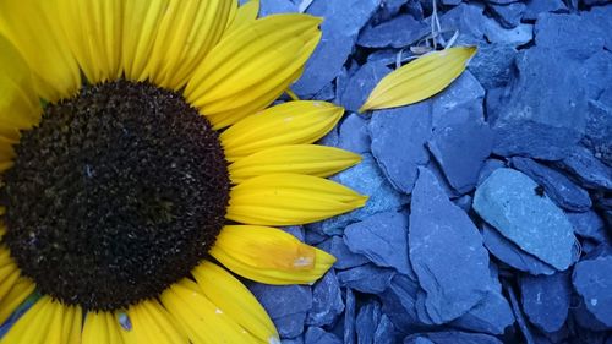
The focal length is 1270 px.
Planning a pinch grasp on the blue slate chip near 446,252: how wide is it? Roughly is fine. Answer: 31 mm
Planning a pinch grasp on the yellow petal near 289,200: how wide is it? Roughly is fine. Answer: 21 mm
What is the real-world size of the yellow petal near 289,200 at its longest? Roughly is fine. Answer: 57 mm
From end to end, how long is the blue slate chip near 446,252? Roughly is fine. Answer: 63 mm
